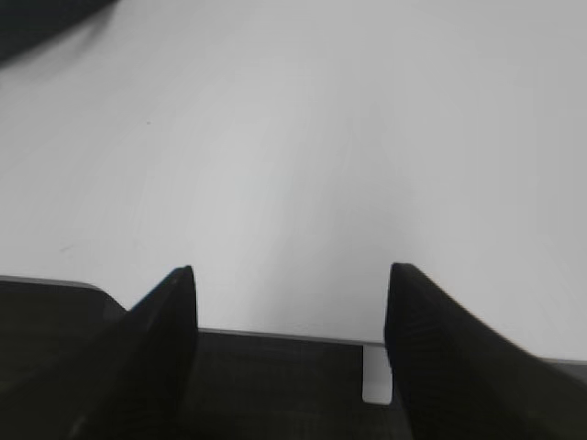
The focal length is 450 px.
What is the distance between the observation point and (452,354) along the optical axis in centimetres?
7.9

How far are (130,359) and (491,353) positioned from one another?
2.42 inches

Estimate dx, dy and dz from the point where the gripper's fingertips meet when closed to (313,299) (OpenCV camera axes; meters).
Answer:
(0.014, 0.046, 0.212)

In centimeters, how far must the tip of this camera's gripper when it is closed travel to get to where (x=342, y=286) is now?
22.3

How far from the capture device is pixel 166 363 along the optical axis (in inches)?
3.73

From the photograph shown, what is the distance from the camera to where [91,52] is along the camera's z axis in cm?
42.9

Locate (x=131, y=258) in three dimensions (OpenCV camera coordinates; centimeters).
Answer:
(-12.5, 4.2, 34.5)

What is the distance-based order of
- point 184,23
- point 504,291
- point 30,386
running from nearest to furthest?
point 30,386
point 504,291
point 184,23

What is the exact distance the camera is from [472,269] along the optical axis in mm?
345

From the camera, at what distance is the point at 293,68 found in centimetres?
42.6

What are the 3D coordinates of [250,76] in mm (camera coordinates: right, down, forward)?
(-42, -119, 421)

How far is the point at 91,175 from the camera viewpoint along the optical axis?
374 millimetres

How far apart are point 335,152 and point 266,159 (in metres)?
0.06

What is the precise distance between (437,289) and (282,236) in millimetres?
255

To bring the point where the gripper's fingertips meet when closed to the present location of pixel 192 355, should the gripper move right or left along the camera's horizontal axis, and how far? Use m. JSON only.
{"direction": "left", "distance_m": 0.025}

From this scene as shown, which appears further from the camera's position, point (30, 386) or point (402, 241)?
point (402, 241)

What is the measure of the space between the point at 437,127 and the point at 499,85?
0.08 m

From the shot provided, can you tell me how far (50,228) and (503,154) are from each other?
376 millimetres

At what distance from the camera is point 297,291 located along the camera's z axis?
0.34 metres

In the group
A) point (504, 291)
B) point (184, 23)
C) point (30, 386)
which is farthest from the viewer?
point (184, 23)

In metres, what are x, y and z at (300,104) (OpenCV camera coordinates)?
(0.004, -0.089, 0.409)

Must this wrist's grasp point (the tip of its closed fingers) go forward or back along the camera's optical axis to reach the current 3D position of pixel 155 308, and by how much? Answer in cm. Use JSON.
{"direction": "back", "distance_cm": 2.8}

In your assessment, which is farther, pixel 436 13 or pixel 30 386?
pixel 436 13

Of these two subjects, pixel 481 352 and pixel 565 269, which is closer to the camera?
pixel 481 352

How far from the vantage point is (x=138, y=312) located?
9.3cm

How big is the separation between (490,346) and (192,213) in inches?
12.04

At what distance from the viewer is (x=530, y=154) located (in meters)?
0.39
